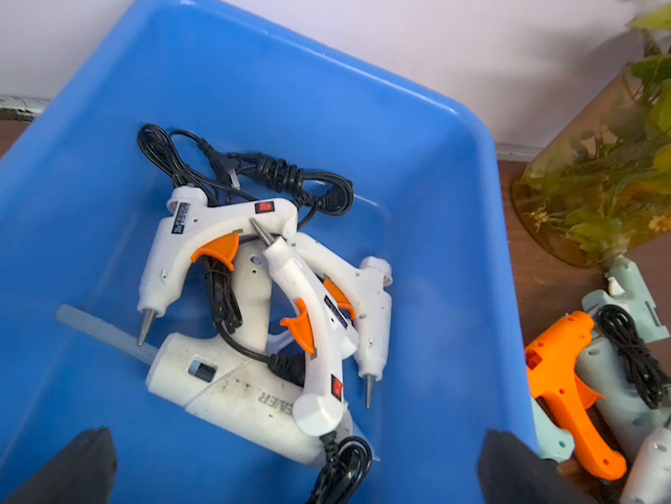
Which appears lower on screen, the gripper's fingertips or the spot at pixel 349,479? the spot at pixel 349,479
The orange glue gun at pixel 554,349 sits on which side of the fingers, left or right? right
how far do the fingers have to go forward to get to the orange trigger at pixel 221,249 18.3 cm
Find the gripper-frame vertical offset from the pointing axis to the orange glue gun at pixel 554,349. 17.2 cm down
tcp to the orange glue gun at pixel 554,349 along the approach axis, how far 20.4 cm
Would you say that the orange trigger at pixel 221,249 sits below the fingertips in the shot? no
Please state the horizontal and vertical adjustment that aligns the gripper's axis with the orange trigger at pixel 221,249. 5.0 cm left and 6.0 cm down
